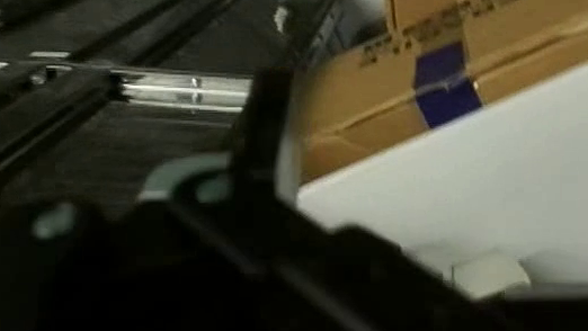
Operator: depth of the cardboard box near (523, 30)
(Unit: inches) A rough figure will do. Reply in plain English. Not visible? Then just say "absent".
Robot: Estimated at 29 inches.
